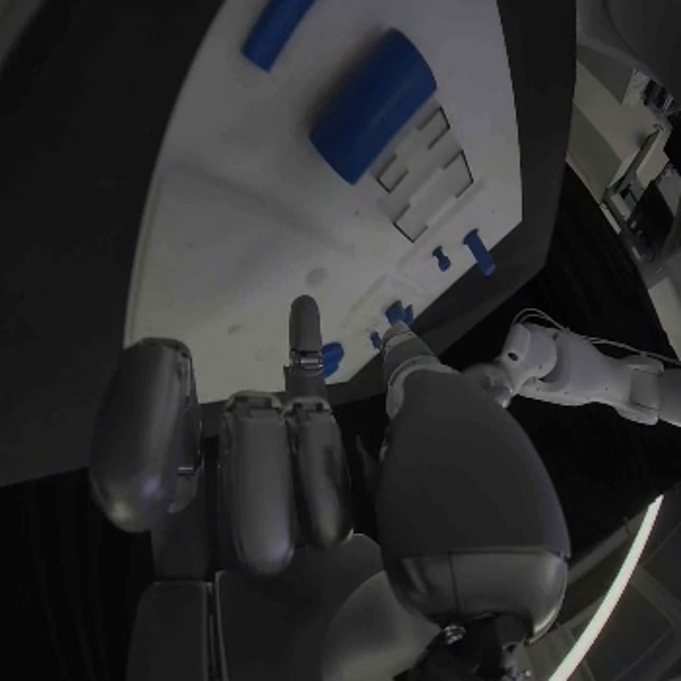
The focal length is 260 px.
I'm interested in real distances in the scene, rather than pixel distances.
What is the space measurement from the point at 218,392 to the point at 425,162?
0.270 m

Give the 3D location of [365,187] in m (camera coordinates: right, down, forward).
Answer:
(0.017, -0.087, 0.174)

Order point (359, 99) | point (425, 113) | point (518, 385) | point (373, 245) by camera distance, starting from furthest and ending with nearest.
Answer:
point (518, 385), point (373, 245), point (425, 113), point (359, 99)

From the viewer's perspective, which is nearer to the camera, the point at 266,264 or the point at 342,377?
the point at 266,264

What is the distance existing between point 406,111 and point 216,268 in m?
0.124

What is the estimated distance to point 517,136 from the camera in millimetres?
191

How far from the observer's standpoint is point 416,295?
0.339 meters

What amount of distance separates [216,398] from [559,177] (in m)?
0.525

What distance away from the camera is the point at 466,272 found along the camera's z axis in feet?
1.225

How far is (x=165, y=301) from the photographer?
0.141 metres

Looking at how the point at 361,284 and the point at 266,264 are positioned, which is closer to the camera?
the point at 266,264

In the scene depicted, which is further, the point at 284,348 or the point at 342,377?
the point at 342,377

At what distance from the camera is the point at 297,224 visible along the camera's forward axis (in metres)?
0.165

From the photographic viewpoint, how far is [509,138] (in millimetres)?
189

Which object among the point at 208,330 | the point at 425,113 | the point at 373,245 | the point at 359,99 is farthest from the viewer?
the point at 373,245

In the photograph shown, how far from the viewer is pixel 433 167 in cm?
16.5

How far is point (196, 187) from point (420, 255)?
221 mm

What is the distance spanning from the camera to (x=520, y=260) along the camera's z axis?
462 mm

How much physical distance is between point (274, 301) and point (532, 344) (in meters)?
0.474

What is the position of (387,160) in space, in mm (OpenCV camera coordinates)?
(28, -92, 151)

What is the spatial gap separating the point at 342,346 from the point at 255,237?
212mm

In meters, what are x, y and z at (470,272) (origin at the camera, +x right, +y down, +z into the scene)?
(0.202, -0.090, 0.378)

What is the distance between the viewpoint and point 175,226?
0.114 m
